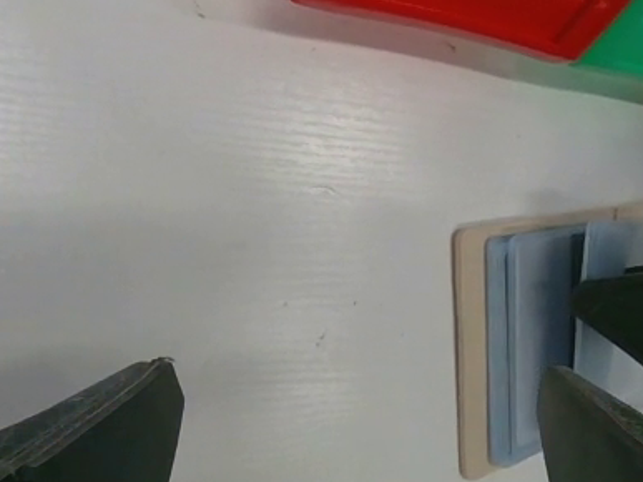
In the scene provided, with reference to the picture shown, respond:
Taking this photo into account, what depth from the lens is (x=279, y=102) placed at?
0.759 feet

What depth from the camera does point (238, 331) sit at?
22.7 centimetres

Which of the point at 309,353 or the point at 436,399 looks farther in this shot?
the point at 436,399

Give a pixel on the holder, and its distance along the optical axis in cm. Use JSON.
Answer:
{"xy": [474, 366], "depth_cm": 28.3}

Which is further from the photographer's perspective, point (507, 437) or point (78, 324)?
point (507, 437)

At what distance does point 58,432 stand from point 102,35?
5.08 inches

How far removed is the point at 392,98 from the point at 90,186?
4.31 inches

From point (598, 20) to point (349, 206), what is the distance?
10.8 cm

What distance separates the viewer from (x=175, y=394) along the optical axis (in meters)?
0.147

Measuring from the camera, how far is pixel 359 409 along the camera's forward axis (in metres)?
0.255

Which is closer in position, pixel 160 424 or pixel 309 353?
pixel 160 424

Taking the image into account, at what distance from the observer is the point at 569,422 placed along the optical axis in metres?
0.119

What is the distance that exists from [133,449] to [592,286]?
0.194 meters

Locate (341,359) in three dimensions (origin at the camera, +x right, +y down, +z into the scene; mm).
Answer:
(7, 42, 250)

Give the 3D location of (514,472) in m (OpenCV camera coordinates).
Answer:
(0.085, 0.102, 0.305)

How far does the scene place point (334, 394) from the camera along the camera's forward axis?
24.8 cm

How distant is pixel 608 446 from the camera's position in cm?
9.7

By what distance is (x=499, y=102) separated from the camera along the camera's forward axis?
28.7cm
